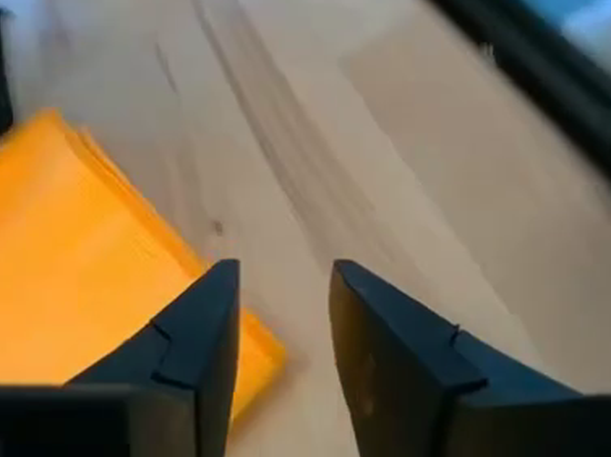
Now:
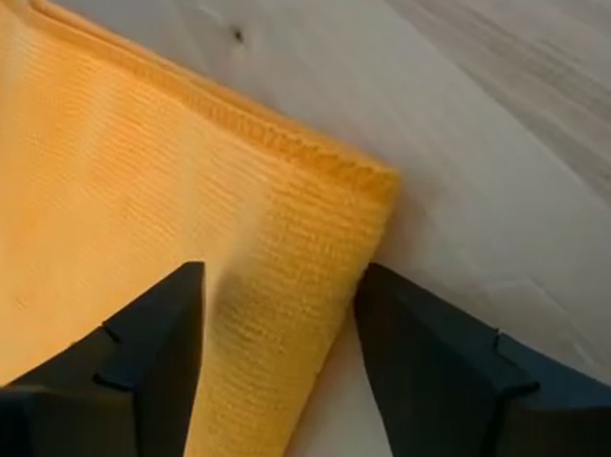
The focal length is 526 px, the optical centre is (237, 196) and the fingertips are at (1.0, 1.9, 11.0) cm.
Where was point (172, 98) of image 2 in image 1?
[163, 249]
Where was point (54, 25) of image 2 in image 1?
[94, 161]
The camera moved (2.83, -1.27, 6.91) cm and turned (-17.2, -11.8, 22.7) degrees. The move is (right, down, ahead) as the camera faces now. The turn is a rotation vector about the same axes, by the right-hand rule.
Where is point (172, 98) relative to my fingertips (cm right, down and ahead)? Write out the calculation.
In image 1: (163, 249)
Lens distortion: small
Without the rotation = (163, 249) rotated by (17.2, 11.8, -22.7) degrees = (265, 97)
Parallax in x = 265 - 172 = 93 px
Pixels from centre = 265 - 237 = 28 px
Depth = (focal length * move right - pixels from centre * move ahead) / parallax = (526 * 2.83 - 28 * 6.91) / 93 = (1488.58 - 193.48) / 93 = 1295.1 / 93 = 13.9 cm
Right of the camera = (x - centre x) * depth / focal length = (172 - 237) * 13.9 / 526 = -1.7 cm
Down from the camera = (y - centre y) * depth / focal length = (98 - 196) * 13.9 / 526 = -2.6 cm
Offset = (right, down, depth) - fingertips = (-1.7, -2.6, 13.9) - (1.0, 1.9, 11.0) = (-2.7, -4.5, 2.9) cm
Between the fingers? no
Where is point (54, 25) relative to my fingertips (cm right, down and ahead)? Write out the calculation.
In image 1: (94, 161)
Lens distortion: small
Without the rotation = (94, 161) rotated by (17.2, 11.8, -22.7) degrees = (165, 42)
Parallax in x = 165 - 54 = 111 px
Pixels from centre = 165 - 237 = -72 px
Depth = (focal length * move right - pixels from centre * move ahead) / parallax = (526 * 2.83 - (-72) * 6.91) / 111 = (1488.58 - (-497.52)) / 111 = 1986.1 / 111 = 17.9 cm
Right of the camera = (x - centre x) * depth / focal length = (54 - 237) * 17.9 / 526 = -6.2 cm
Down from the camera = (y - centre y) * depth / focal length = (25 - 196) * 17.9 / 526 = -5.8 cm
Offset = (right, down, depth) - fingertips = (-6.2, -5.8, 17.9) - (1.0, 1.9, 11.0) = (-7.2, -7.7, 6.9) cm
Between the fingers? no
